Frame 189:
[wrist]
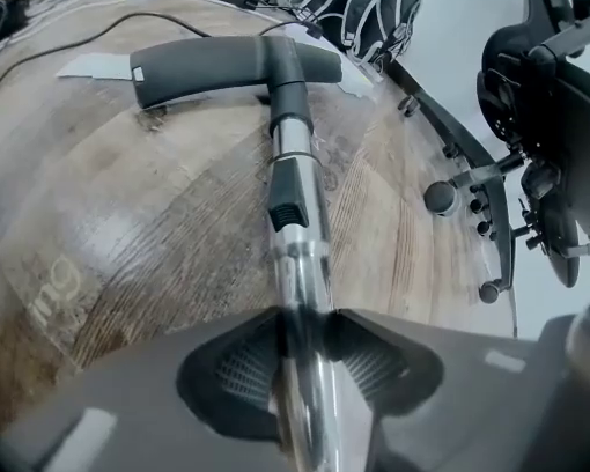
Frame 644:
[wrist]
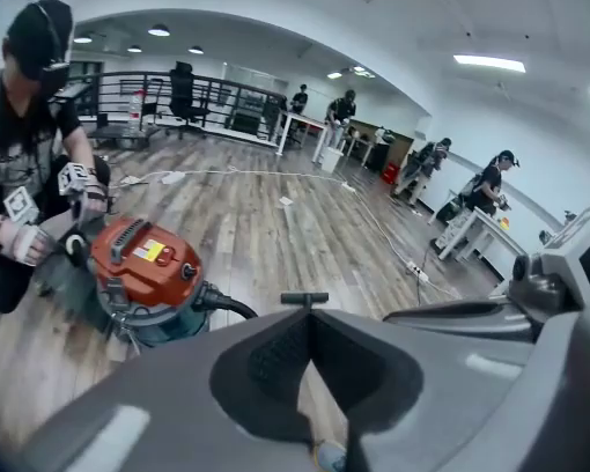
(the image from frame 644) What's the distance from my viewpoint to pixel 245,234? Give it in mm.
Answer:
1123
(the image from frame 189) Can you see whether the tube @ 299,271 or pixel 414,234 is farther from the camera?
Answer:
pixel 414,234
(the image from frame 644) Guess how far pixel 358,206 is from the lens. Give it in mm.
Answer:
2071
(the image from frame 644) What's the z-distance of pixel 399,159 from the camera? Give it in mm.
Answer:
3855
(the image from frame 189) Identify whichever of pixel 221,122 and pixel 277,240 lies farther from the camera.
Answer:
pixel 221,122
